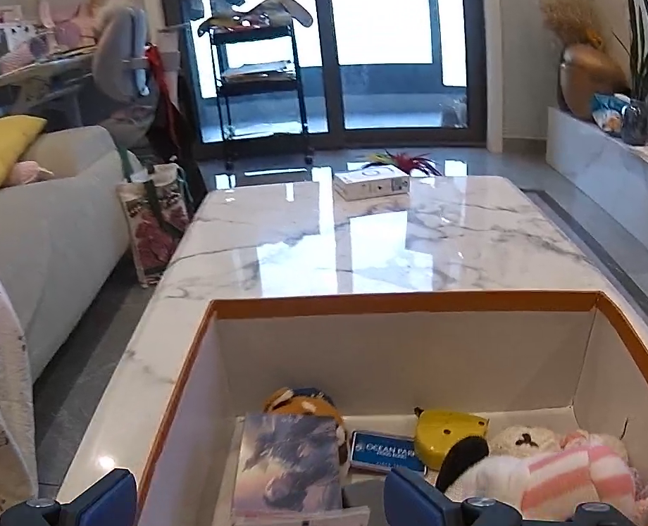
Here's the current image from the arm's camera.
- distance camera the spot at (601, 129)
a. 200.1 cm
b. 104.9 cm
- a
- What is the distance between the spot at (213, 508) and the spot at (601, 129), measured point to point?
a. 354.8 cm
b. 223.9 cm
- b
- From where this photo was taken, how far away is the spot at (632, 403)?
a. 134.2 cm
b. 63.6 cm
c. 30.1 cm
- c
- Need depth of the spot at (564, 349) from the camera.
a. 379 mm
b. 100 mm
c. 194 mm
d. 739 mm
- a
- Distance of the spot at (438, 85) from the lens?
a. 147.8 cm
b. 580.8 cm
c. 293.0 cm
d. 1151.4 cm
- c
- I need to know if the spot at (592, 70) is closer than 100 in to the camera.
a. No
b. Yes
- b
